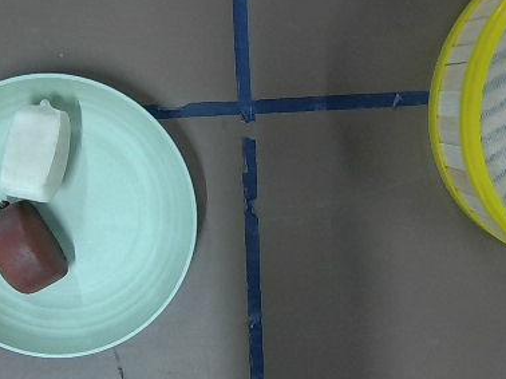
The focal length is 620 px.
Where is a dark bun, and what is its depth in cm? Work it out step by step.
Position in the image: (27, 247)
Opposite edges: (0, 208), (45, 286)
Apparent size = √((45 − 0)² + (286 − 208)²) = 90 px
Real size ≈ 6.2 cm
Distance from the camera = focal length × real size ÷ apparent size = 620 × 6.2 ÷ 90 = 42.7 cm
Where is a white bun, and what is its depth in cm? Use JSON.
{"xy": [34, 152], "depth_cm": 41.3}
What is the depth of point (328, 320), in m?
0.468
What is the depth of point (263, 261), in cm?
46.3
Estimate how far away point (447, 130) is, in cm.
41.4
